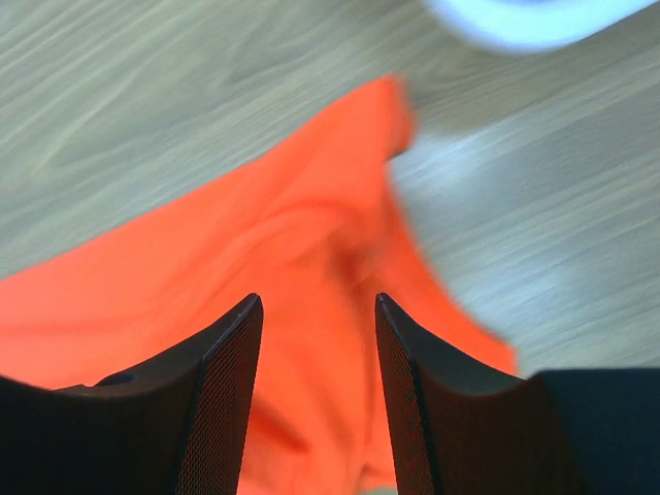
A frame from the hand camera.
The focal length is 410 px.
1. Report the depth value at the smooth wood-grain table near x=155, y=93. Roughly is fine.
25 cm
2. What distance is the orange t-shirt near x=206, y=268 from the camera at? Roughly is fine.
25 cm
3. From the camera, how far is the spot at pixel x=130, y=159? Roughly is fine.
25 cm
